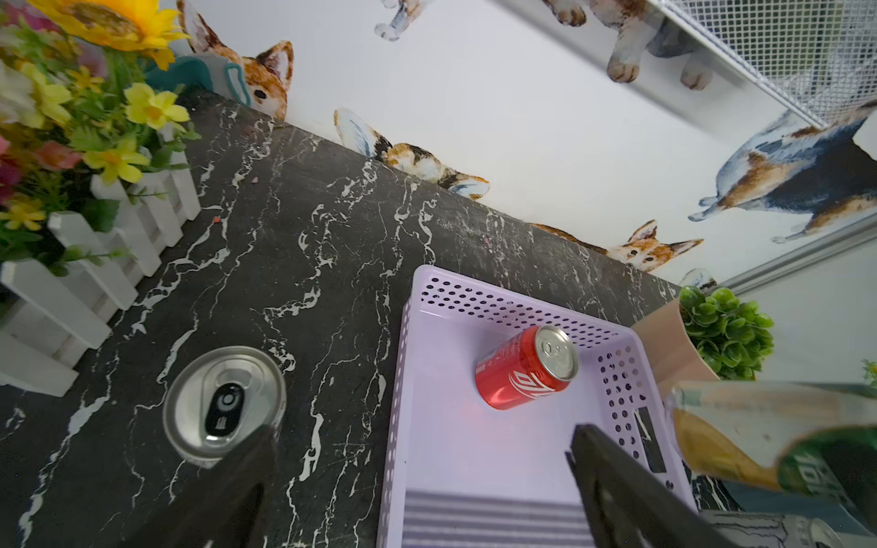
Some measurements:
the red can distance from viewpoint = 30.7 centimeters
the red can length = 12.1 centimeters
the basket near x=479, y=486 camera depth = 32.8 centimeters
